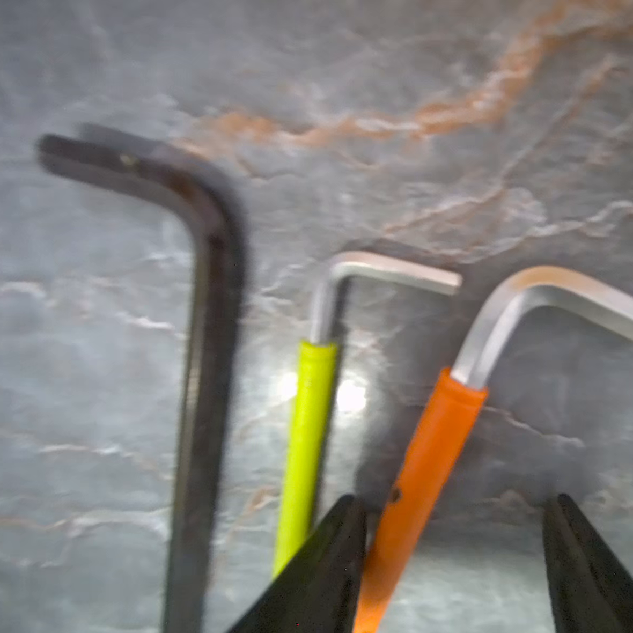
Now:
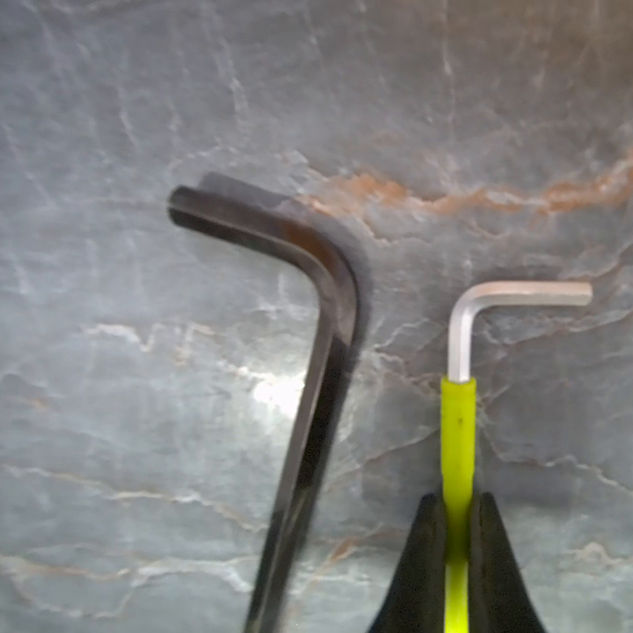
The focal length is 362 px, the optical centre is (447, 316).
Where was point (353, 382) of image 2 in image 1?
[246, 328]
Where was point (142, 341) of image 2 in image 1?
[47, 297]
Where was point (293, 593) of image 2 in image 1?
[217, 543]
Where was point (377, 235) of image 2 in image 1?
[252, 174]
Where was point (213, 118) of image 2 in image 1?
[82, 68]
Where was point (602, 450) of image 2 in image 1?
[509, 390]
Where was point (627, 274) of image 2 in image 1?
[514, 197]
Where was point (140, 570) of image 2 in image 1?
[76, 521]
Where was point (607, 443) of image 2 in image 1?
[514, 383]
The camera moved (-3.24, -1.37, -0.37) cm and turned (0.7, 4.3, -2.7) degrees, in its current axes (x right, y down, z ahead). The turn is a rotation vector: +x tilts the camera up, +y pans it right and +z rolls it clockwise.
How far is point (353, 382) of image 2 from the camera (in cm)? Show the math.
Match in image 1: (246, 328)
Lens distortion: small
Corrected for the turn = (246, 328) rotated by (-0.7, -4.3, 2.7) degrees = (208, 323)
Disparity in x = 208 - 353 = -145 px
Pixels from centre = 208 - 447 = -239 px
Depth = (focal length · move right - pixels from centre · move ahead) / disparity = (362 · (-3.24) - (-239) · (-0.37)) / (-145) = (-1172.88 - 88.43) / (-145) = -1261.31 / (-145) = 8.7 cm
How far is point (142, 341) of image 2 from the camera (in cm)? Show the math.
Match in image 1: (47, 297)
Lens distortion: small
Corrected for the turn = (47, 297) rotated by (-0.7, -4.3, 2.7) degrees = (-17, 279)
Disparity in x = -17 - 142 = -159 px
Pixels from centre = -17 - 447 = -464 px
Depth = (focal length · move right - pixels from centre · move ahead) / disparity = (362 · (-3.24) - (-464) · (-0.37)) / (-159) = (-1172.88 - 171.68) / (-159) = -1344.56 / (-159) = 8.5 cm
